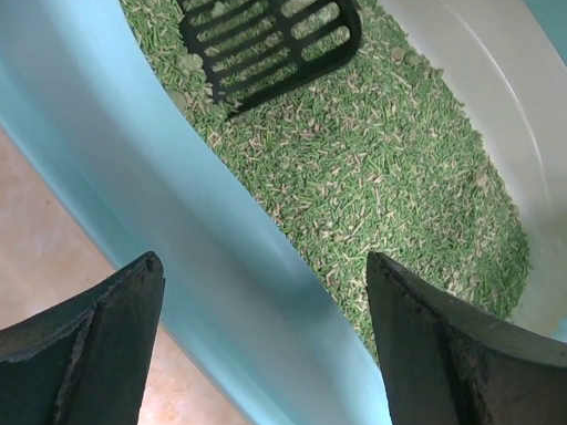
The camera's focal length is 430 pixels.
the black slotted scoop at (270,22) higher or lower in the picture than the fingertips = higher
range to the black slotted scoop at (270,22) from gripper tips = 19 cm
